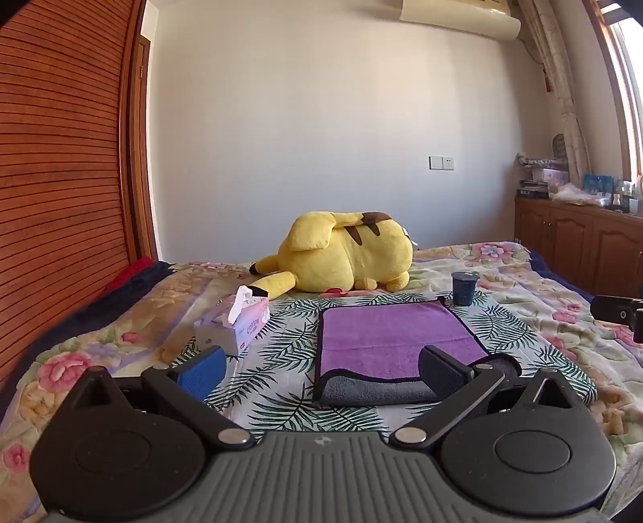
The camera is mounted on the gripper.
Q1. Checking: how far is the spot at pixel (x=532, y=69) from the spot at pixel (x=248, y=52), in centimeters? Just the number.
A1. 203.8

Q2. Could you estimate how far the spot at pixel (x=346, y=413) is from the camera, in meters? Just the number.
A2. 0.342

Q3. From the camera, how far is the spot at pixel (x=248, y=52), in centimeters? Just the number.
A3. 145.0

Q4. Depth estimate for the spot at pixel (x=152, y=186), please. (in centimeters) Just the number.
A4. 171.2

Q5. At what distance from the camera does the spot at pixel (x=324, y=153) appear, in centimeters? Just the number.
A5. 167.3

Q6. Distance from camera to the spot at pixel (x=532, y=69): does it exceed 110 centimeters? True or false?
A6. True.

